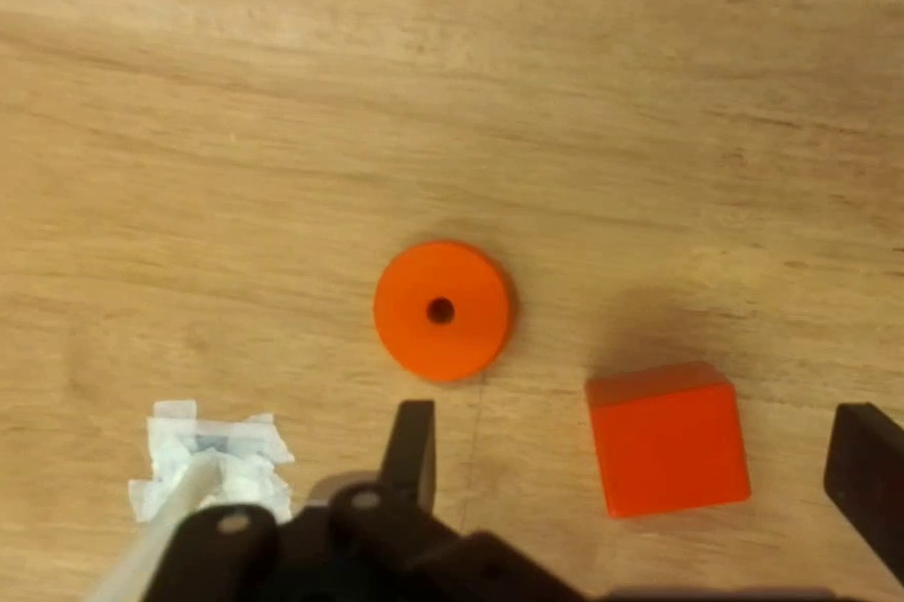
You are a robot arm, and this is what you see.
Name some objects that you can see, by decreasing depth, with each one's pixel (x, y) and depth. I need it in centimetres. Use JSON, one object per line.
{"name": "orange round disc", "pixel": [443, 310], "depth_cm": 19.7}
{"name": "red cube", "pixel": [668, 438], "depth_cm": 16.9}

